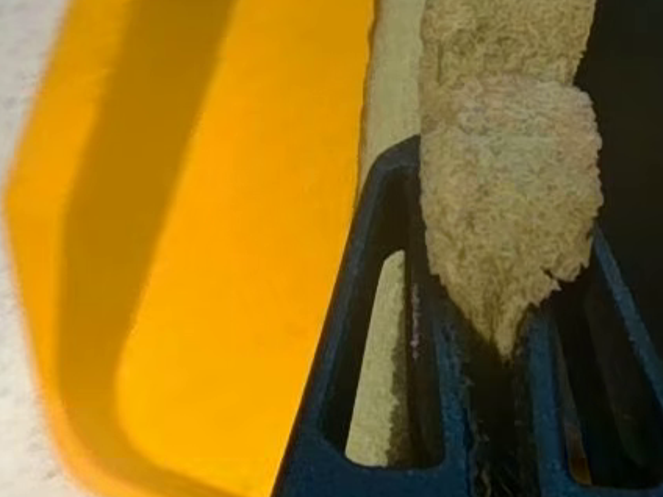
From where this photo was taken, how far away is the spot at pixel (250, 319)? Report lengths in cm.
27.8 cm
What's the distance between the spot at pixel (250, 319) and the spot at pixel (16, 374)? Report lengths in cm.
8.3 cm
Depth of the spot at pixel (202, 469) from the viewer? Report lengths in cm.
27.5 cm
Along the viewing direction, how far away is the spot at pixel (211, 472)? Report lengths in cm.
27.3 cm
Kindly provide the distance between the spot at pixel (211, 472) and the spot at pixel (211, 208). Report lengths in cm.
7.5 cm
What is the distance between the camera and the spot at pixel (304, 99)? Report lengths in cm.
28.5 cm
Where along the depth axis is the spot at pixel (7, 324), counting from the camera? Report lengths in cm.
31.5 cm
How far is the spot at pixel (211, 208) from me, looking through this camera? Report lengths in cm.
29.2 cm
